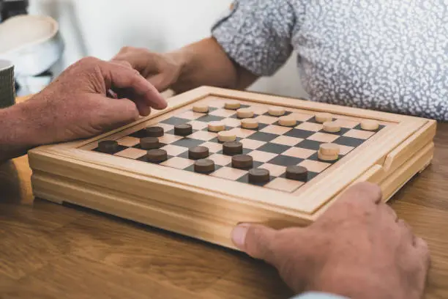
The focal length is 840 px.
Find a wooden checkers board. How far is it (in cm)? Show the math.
Location: (239, 180)
Endpoints: (34, 177), (432, 145)
Size in the image = √((432 − 34)² + (177 − 145)²) = 399 px
Physical size ≈ 46.0 cm
Depth = focal length × physical size / size in the image = 840 × 46.0 / 399 = 96.8 cm
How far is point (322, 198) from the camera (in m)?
0.847
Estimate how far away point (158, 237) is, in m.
0.905
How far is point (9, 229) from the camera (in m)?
0.923
